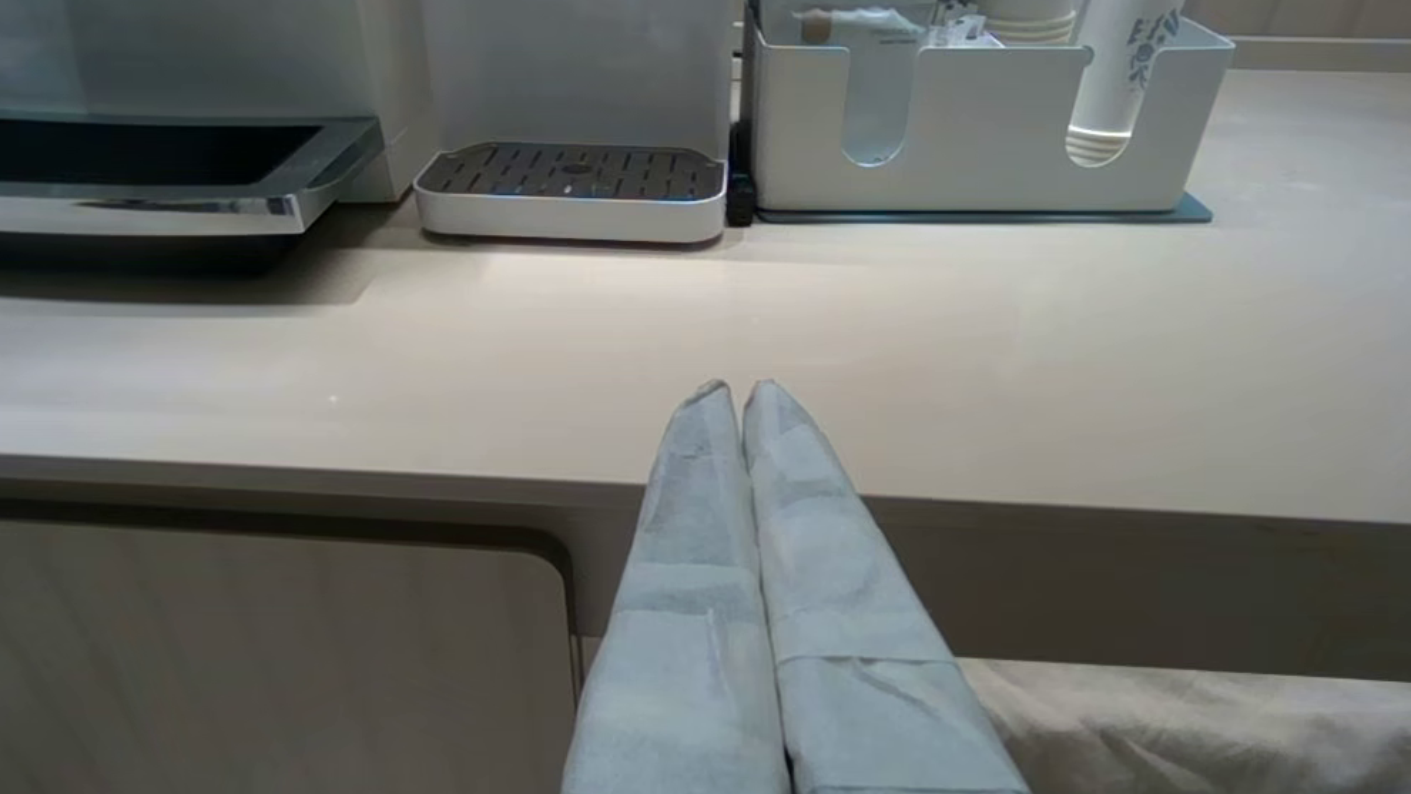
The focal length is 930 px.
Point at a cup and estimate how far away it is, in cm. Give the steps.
Location: (1130, 14)
Edges: (1074, 37), (1157, 55)
Size in the image = √((1157 − 1074)² + (55 − 37)²) = 85 px
True size ≈ 4.7 cm
Depth = focal length × true size ÷ size in the image = 930 × 4.7 ÷ 85 = 51.4 cm
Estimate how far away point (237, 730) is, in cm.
49.2
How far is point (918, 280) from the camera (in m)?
0.52
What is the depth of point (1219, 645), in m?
0.41
